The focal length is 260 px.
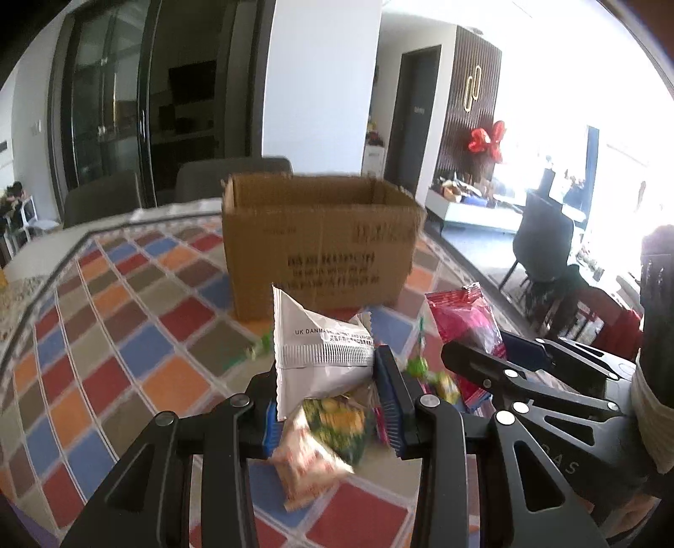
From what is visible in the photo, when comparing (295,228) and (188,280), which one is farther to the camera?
(188,280)

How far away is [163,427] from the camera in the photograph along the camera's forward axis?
0.06m

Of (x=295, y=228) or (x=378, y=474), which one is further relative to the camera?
(x=295, y=228)

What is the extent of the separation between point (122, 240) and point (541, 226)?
1.68 metres

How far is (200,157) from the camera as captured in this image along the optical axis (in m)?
2.63

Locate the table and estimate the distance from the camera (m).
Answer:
[144,302], 0.320 m

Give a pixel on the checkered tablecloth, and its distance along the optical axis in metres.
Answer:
[127, 337], 0.265 metres

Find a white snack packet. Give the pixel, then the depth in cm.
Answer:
(316, 353), 10.0 cm

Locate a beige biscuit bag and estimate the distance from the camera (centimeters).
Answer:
[307,463], 16.6 centimeters

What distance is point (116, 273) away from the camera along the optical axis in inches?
14.33

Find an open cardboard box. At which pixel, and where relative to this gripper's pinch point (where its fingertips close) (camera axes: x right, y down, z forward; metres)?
[320,240], offset (-0.014, -0.083, 0.139)

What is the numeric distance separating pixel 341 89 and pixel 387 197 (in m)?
1.22

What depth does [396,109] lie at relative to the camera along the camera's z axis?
2.84 m

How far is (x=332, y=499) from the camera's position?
0.544ft

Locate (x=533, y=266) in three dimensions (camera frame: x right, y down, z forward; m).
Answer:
(1.117, -0.115, 1.132)

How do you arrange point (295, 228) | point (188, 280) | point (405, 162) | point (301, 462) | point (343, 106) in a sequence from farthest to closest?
point (405, 162), point (343, 106), point (188, 280), point (295, 228), point (301, 462)

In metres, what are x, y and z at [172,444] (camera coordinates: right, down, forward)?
(-0.049, 0.048, 0.056)

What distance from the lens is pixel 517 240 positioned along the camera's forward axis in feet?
4.07

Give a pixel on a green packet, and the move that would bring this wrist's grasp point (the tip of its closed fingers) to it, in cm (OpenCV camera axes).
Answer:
(337, 425), offset (0.3, 9.1, 8.2)

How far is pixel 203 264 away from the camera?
412 mm

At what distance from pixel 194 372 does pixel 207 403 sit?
0.143 ft

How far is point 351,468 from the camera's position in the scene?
0.604 ft

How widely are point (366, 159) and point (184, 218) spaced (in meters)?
3.31
